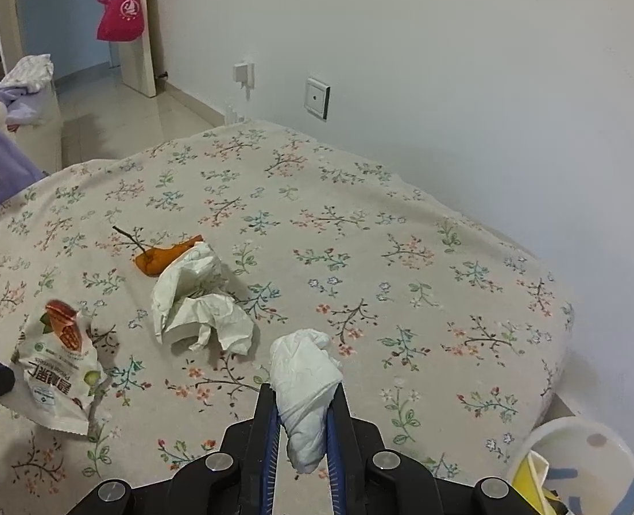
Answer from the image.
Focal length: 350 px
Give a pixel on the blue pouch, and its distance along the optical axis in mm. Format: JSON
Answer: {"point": null, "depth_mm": null}
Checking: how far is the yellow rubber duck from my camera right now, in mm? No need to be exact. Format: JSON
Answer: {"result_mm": null}
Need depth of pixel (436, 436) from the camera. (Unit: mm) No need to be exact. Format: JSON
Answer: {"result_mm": 210}
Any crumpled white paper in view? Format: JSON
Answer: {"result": true}
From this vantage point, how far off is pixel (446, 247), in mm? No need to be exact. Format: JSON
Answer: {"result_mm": 361}
